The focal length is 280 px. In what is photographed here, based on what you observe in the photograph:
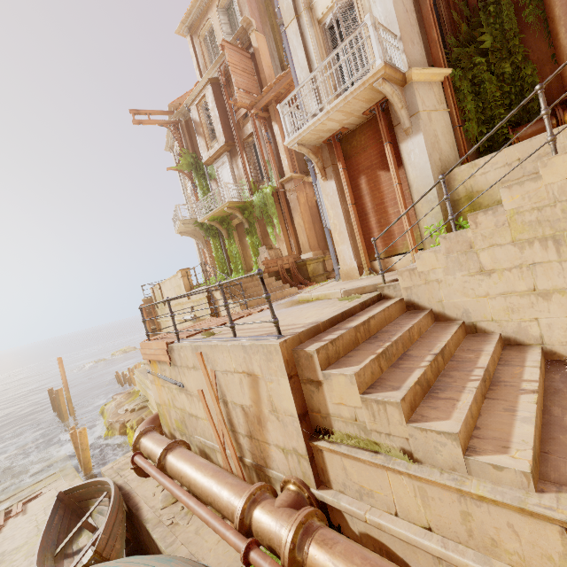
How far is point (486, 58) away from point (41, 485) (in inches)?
933

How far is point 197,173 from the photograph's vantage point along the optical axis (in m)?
20.6

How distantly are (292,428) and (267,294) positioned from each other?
185cm

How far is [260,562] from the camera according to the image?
317 cm

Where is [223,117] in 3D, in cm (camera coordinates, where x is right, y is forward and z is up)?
(-370, 1755, 1028)

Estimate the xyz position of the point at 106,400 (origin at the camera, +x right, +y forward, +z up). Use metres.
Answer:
(-18.57, 29.78, -12.24)

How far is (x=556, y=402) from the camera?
3.30 metres

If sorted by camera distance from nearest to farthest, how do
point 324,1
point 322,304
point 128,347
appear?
point 322,304 → point 324,1 → point 128,347

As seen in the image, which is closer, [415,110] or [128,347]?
[415,110]

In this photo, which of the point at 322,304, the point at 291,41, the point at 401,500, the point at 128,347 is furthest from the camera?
the point at 128,347

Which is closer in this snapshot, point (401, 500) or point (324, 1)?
point (401, 500)

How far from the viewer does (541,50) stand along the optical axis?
22.4 ft

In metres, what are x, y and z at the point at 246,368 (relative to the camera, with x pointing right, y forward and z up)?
(-0.56, 4.32, -1.29)

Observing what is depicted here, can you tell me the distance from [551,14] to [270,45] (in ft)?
44.9

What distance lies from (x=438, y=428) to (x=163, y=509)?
20.5 ft

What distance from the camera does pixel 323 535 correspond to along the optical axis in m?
3.15

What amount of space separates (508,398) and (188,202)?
26.1m

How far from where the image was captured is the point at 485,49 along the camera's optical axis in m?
7.24

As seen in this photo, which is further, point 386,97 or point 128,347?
point 128,347

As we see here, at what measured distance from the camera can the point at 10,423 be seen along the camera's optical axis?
100 feet

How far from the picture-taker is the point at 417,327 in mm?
4676

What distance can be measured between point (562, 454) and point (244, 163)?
1782 cm

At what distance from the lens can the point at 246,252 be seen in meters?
19.0
